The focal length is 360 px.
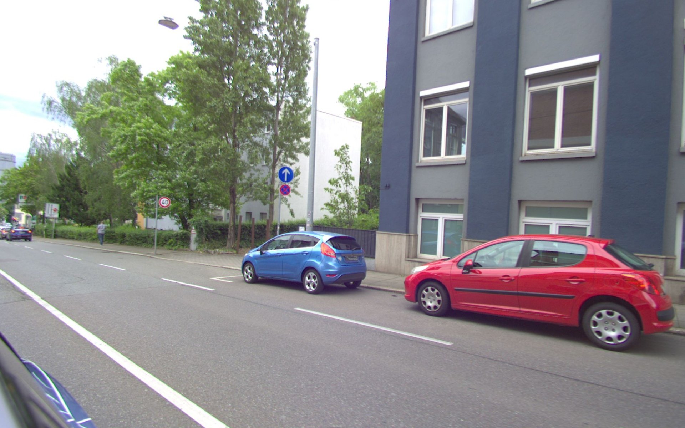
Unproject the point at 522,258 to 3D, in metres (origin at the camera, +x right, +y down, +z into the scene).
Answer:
(2.83, 0.67, 5.42)

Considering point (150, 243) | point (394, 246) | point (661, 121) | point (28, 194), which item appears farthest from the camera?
point (28, 194)

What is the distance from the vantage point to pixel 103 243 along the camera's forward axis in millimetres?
28504

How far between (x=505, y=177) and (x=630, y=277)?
5.00 meters

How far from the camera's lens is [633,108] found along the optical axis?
7554 millimetres

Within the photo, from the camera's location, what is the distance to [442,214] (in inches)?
421

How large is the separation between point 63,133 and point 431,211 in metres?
60.0

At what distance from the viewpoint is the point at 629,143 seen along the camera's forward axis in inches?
298

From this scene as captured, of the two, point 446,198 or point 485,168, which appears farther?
point 446,198

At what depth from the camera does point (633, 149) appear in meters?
7.52

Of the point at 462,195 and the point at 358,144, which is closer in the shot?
the point at 462,195

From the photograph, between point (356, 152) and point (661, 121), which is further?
point (356, 152)

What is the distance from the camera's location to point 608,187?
779 cm

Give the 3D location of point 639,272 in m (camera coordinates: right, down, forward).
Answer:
(3.81, 0.73, 4.48)

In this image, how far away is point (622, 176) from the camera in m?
7.62

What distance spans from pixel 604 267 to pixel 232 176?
17460 millimetres

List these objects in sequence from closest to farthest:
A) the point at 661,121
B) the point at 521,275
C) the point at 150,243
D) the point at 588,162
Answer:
1. the point at 521,275
2. the point at 661,121
3. the point at 588,162
4. the point at 150,243

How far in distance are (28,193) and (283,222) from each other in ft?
163

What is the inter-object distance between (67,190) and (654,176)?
173 ft

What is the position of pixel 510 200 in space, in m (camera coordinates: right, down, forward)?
(4.43, -0.31, 9.10)

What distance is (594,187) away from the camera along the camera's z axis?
26.5 ft

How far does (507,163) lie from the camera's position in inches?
359

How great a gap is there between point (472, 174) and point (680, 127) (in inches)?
164
